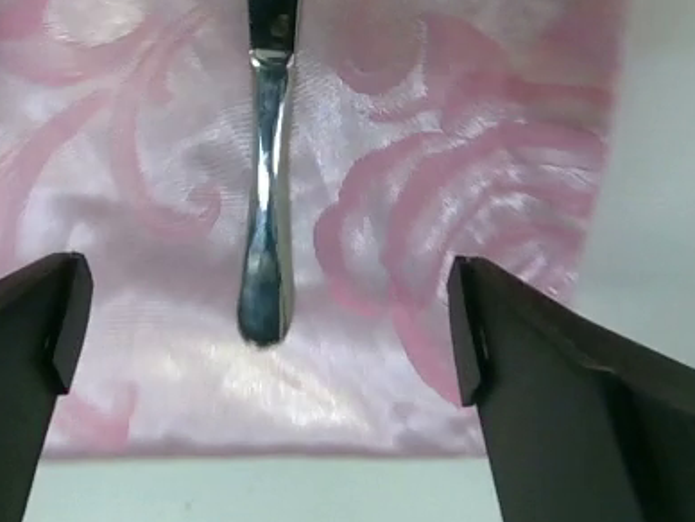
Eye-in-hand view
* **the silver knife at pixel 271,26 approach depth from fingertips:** 0.06 meters
